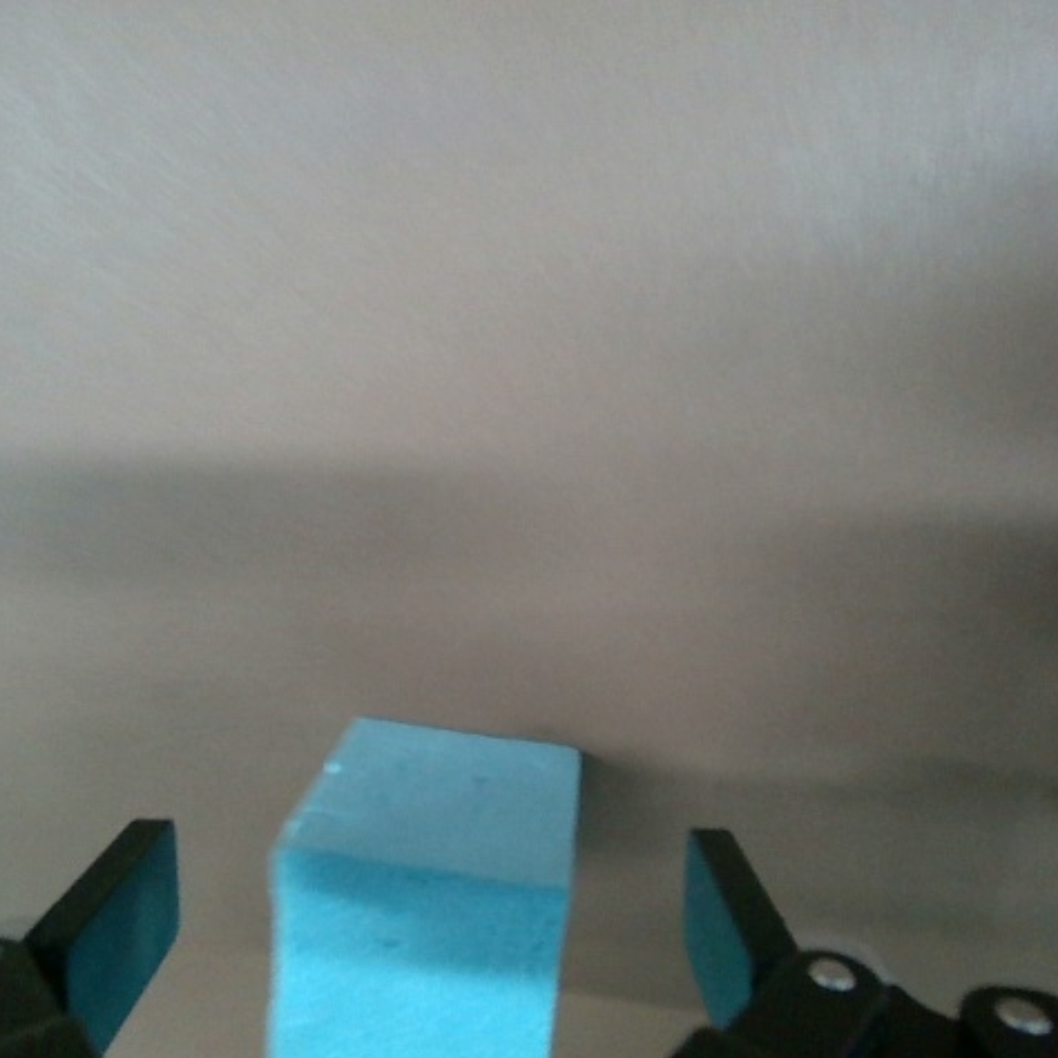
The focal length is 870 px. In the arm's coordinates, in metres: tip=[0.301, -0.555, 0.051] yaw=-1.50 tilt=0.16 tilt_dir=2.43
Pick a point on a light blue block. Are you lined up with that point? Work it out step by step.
Light blue block: at (427, 889)
Spot straight below the gripper: (442, 840)
Offset right in the picture ≈ -0.001 m
Offset up in the picture ≈ -0.006 m
Picture right, in the arm's axes = (cos(yaw), sin(yaw)) = (cos(-1.50), sin(-1.50)) = (0.071, -0.997)
Picture up, in the arm's axes = (-sin(yaw), cos(yaw)) = (0.997, 0.071)
Move = offset right × picture right + offset up × picture up = -0.001 × (0.071, -0.997) + (-0.006) × (0.997, 0.071) = (-0.006, 0.001) m
Target = tip + move = (0.301, -0.555) + (-0.006, 0.001) = (0.295, -0.554) m
Length of the move = √((-0.006)² + 0.001²) = 0.006 m
Lined up (within 0.02 m)? 0.006 < 0.02, so yes
